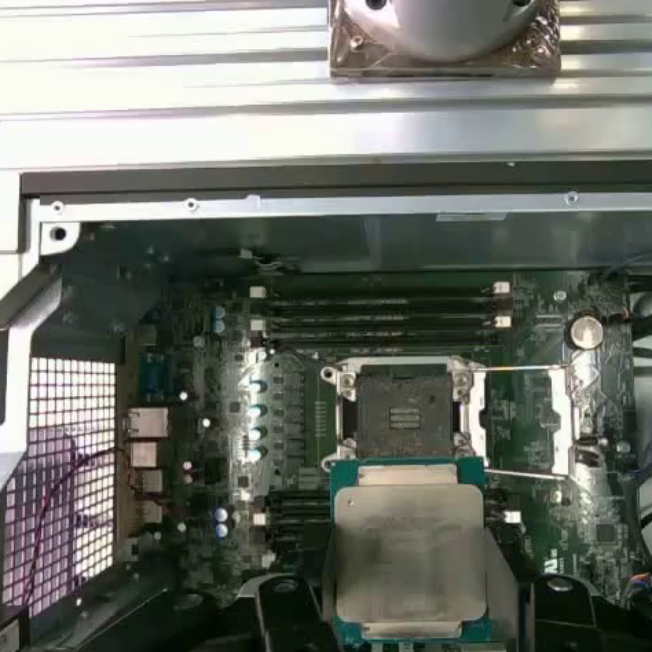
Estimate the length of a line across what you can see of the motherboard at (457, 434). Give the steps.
Physical size ≈ 28.3 cm
Edges: (167, 436), (630, 433)
Size in pixels = sqrt((630 - 167)^2 + (436 - 433)^2) = 463 px
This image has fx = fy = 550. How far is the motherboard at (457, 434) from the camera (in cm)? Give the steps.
Distance = focal length * physical size / size in pixels = 550 * 28.3 / 463 = 33.6 cm
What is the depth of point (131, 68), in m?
0.202
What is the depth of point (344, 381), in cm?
33.6
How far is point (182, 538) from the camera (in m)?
0.333
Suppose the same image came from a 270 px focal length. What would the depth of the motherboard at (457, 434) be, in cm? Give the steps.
Distance = focal length * physical size / size in pixels = 270 * 28.3 / 463 = 16.5 cm
